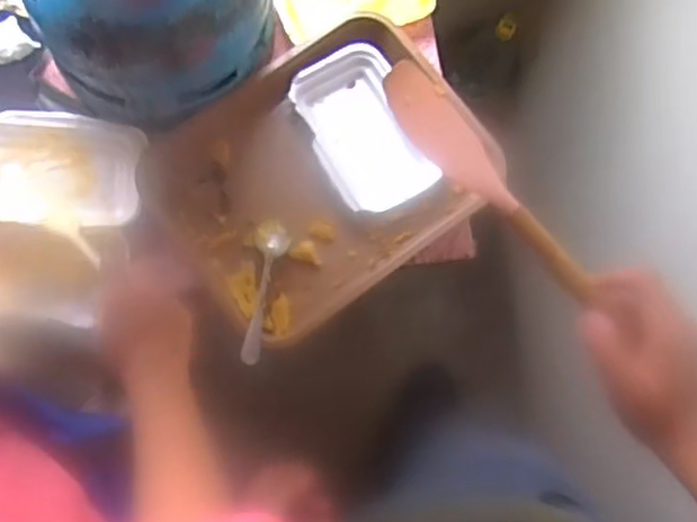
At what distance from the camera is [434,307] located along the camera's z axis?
1529mm

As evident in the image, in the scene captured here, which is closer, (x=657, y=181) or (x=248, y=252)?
(x=248, y=252)

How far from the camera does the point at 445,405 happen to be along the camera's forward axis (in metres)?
1.56

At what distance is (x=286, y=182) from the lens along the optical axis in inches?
34.84

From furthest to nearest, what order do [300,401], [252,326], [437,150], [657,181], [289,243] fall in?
1. [300,401]
2. [657,181]
3. [289,243]
4. [252,326]
5. [437,150]

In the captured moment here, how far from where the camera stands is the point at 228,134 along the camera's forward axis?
2.920ft

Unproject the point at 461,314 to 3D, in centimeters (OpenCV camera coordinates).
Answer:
(23.3, 11.6, 153.5)

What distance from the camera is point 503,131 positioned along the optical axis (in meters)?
1.59

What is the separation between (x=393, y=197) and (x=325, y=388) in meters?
0.71

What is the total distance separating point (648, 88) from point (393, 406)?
0.78m

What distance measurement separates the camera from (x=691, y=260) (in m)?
1.04

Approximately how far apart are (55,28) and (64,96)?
15.7cm

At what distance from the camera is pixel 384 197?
2.890 feet

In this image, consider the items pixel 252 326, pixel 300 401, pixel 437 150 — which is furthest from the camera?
pixel 300 401

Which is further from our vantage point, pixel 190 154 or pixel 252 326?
pixel 190 154

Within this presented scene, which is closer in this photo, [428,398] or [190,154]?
[190,154]

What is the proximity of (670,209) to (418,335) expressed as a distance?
60.2cm

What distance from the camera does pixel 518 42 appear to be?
1.52 m

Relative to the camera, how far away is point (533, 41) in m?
1.48

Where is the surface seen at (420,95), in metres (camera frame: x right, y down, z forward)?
(0.049, -0.113, 0.528)

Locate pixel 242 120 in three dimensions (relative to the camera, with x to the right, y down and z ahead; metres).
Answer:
(-0.130, -0.166, 0.897)

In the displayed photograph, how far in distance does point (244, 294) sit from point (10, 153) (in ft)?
1.07

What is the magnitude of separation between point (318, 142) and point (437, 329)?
0.76 metres
